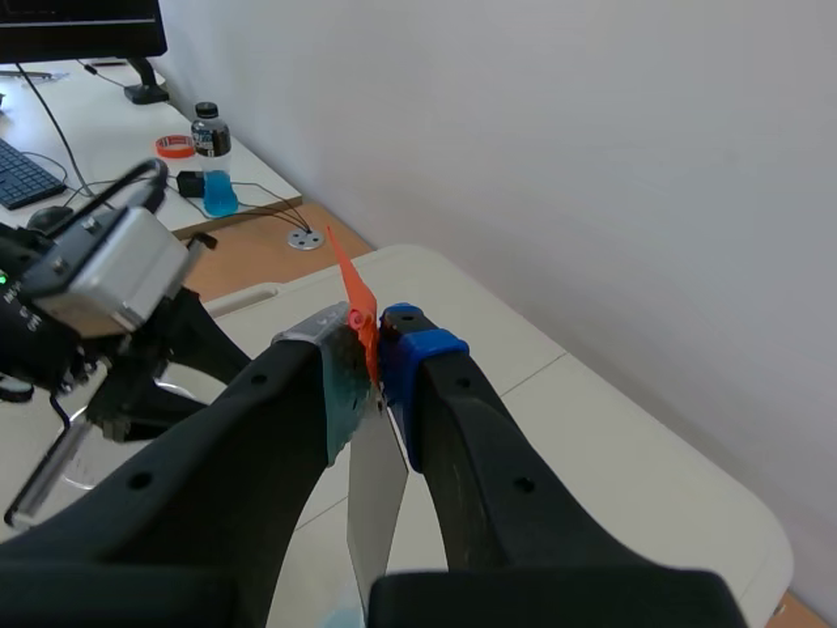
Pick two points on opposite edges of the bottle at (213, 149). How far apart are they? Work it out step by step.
Real size ≈ 22.1 cm
Edges: (206, 103), (225, 215)
Size in the image = √((225 − 206)² + (215 − 103)²) = 114 px
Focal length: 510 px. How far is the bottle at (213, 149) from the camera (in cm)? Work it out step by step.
Depth = focal length × real size ÷ size in the image = 510 × 22.1 ÷ 114 = 98.9 cm
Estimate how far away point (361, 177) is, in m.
0.99
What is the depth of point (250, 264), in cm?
96.5
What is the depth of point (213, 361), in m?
0.27
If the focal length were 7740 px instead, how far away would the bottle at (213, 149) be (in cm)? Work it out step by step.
Depth = focal length × real size ÷ size in the image = 7740 × 22.1 ÷ 114 = 1500.5 cm
